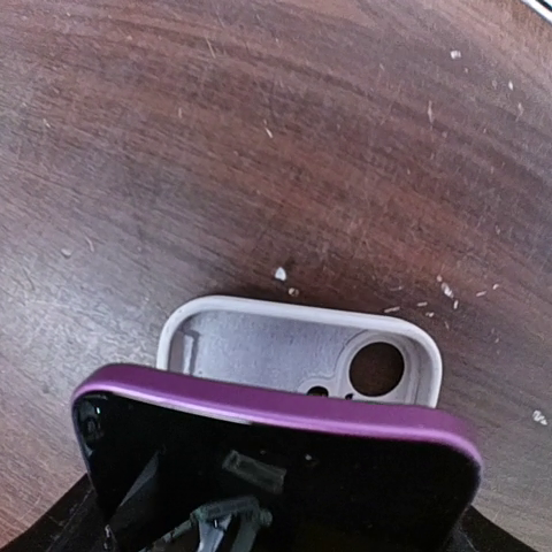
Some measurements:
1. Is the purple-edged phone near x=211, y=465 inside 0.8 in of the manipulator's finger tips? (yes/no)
No
